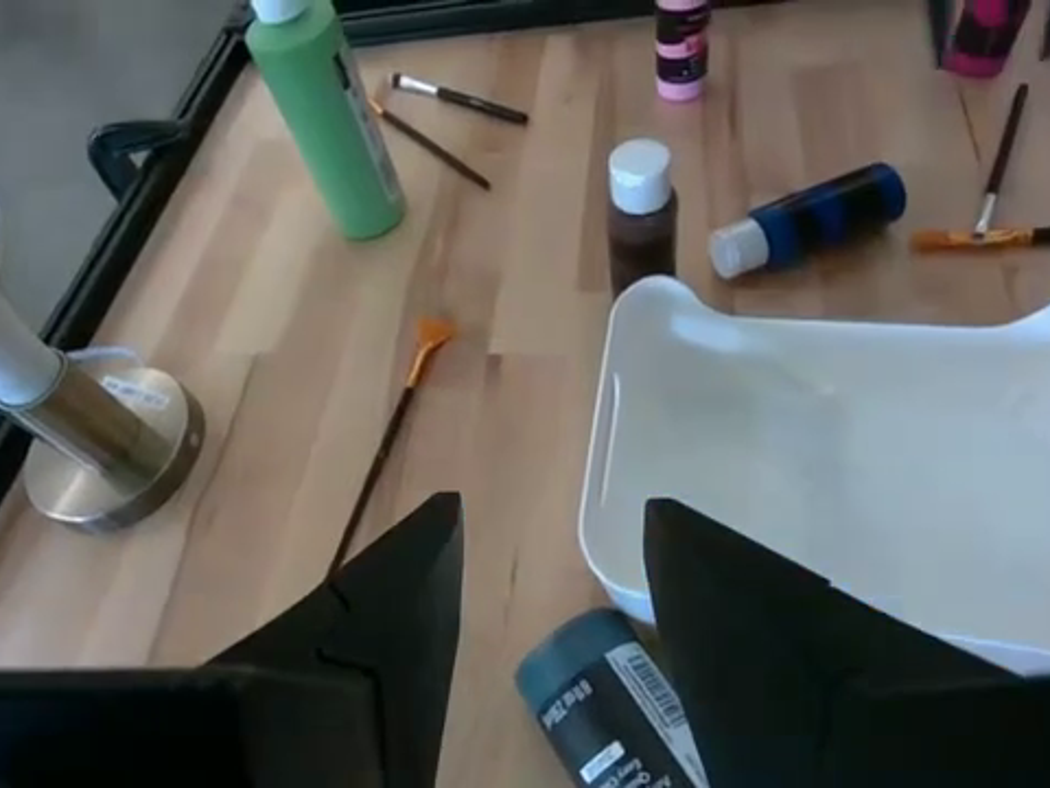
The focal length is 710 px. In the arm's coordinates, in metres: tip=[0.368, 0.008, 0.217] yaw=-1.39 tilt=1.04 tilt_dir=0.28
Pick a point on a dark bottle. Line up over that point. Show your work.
Dark bottle: at (604, 699)
Spot straight below the gripper: (605, 760)
Offset right in the image ~ 0.001 m
Offset up in the image ~ 0.018 m
Image right, in the arm's axes = (cos(yaw), sin(yaw)) = (cos(-1.39), sin(-1.39)) = (0.180, -0.984)
Image up, in the arm's axes = (-sin(yaw), cos(yaw)) = (0.984, 0.180)
Move = offset right * image right + offset up * image up = 0.001 * (0.180, -0.984) + 0.018 * (0.984, 0.180) = (0.018, 0.002) m
New position = tip + move = (0.368, 0.008) + (0.018, 0.002) = (0.386, 0.010) m
Distance to move = sqrt(0.018**2 + 0.002**2) = 0.018 m
Lined up already (within 0.02 m)? 0.018 < 0.02, so yes
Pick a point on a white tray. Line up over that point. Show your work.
White tray: at (834, 438)
Spot straight below the gripper: (605, 760)
Offset right in the image ~ 0.115 m
Offset up in the image ~ 0.134 m
Image right, in the arm's axes = (cos(yaw), sin(yaw)) = (cos(-1.39), sin(-1.39)) = (0.180, -0.984)
Image up, in the arm's axes = (-sin(yaw), cos(yaw)) = (0.984, 0.180)
Move = offset right * image right + offset up * image up = 0.115 * (0.180, -0.984) + 0.134 * (0.984, 0.180) = (0.153, -0.089) m
New position = tip + move = (0.368, 0.008) + (0.153, -0.089) = (0.521, -0.081) m
Distance to move = sqrt(0.153**2 + (-0.089)**2) = 0.177 m
Lined up already (within 0.02 m)? 0.177 >= 0.02, so no
